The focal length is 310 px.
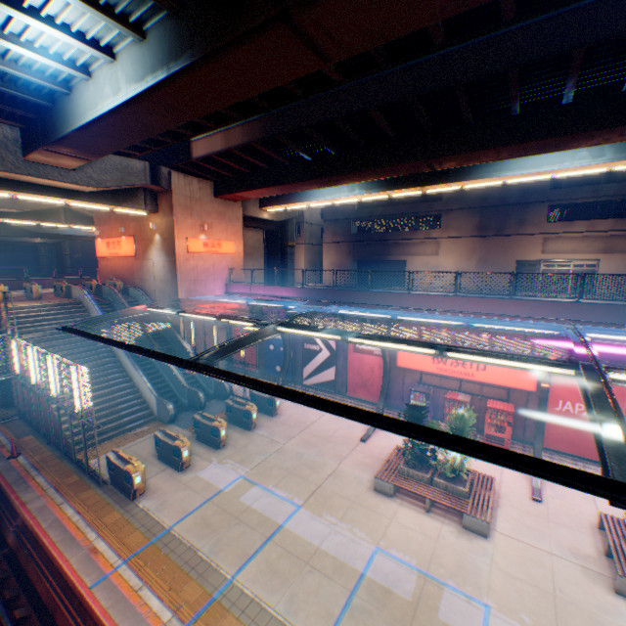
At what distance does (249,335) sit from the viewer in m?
8.29

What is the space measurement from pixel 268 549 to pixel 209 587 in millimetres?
1846

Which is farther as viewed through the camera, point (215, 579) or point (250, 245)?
point (250, 245)

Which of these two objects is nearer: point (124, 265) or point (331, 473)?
point (331, 473)

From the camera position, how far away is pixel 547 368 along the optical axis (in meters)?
5.65

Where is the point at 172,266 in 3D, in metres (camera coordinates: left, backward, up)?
(10.17, -22.69, 3.37)

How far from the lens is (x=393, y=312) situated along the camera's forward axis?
1106 cm

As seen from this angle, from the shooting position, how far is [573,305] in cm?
1367

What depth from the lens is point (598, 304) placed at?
13.2 m

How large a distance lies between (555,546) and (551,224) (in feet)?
97.4

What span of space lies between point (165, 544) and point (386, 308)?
11.8m

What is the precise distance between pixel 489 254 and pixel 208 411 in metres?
31.1

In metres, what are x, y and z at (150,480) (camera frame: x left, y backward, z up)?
(6.64, -12.77, -6.84)

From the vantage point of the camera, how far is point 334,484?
1258 cm

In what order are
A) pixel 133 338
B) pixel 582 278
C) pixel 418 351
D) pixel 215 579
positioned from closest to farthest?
pixel 418 351, pixel 215 579, pixel 582 278, pixel 133 338

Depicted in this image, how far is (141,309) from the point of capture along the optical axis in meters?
13.0

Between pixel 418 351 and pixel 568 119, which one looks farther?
pixel 568 119

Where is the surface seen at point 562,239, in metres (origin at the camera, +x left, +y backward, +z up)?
(-23.78, -29.78, 7.03)

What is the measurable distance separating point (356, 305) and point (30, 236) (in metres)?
53.0

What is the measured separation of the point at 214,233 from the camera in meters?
24.8

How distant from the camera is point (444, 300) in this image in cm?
1661

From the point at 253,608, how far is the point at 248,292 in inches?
760

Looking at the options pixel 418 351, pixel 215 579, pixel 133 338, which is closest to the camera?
pixel 418 351
